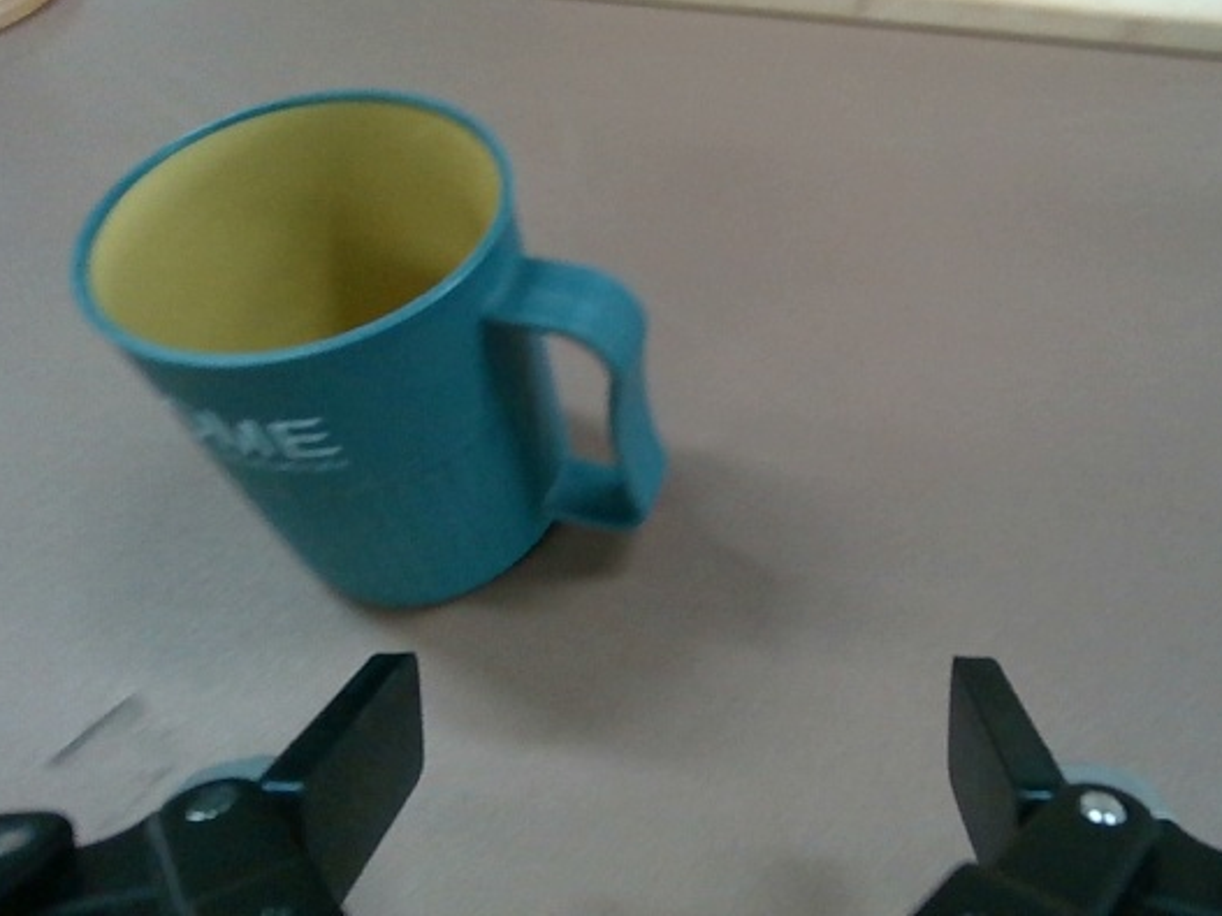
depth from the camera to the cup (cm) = 22.9
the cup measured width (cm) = 7.7
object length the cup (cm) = 11.9
